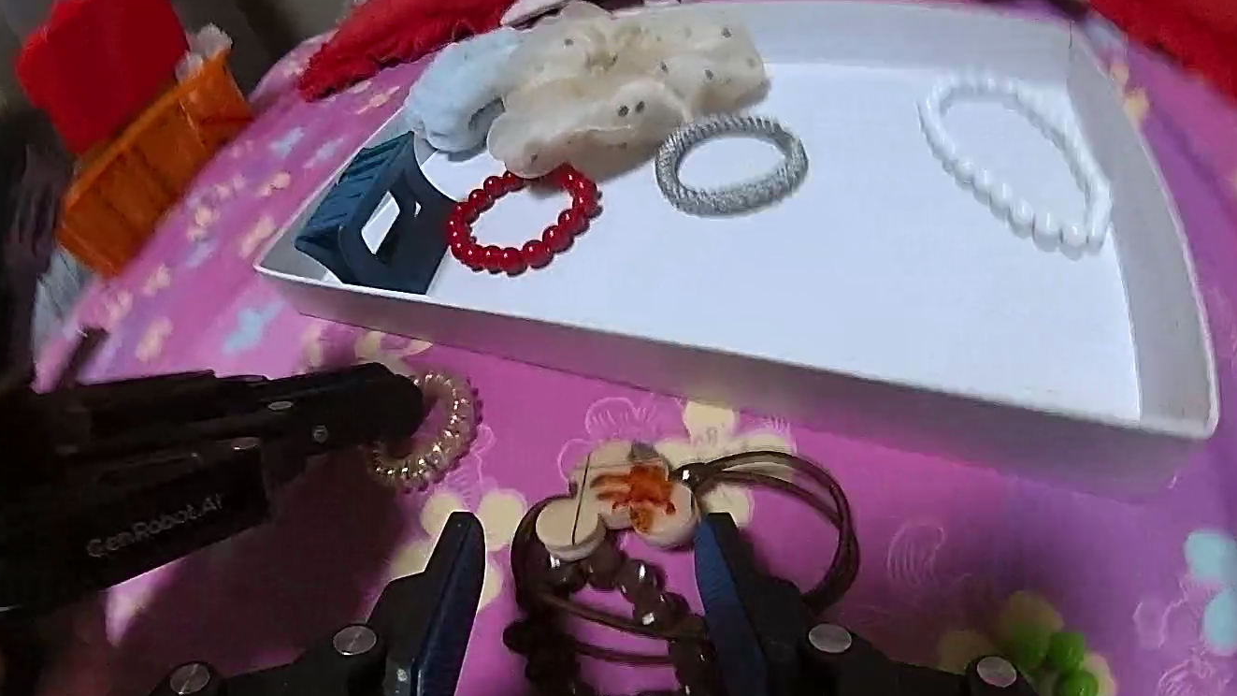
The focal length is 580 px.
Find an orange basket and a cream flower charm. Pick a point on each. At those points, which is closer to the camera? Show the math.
Orange basket: pixel (131, 181), depth: about 44.8 cm
Cream flower charm: pixel (624, 485), depth: about 13.1 cm
Compare the depths: 13.1 < 44.8
Closer to the camera: cream flower charm
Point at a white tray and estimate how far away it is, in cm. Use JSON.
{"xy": [873, 304], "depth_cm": 14.5}
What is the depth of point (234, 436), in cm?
12.2
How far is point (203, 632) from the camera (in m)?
0.161
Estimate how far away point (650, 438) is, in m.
0.148
